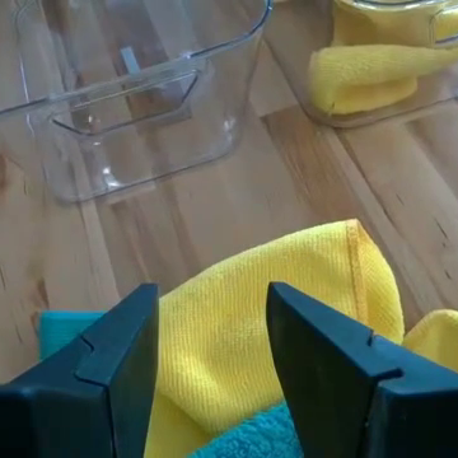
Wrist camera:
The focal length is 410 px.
The up/down offset of the yellow towel @ (x=238, y=321) from the tool axis, in the tool frame, is 5.6cm down.
Compared with the fingertips, the yellow towel @ (x=238, y=321) sits off to the side by 1.9cm to the right.
In the pointing direction, the distance still to close between the jaws and the yellow towel @ (x=238, y=321) is 7.7cm.
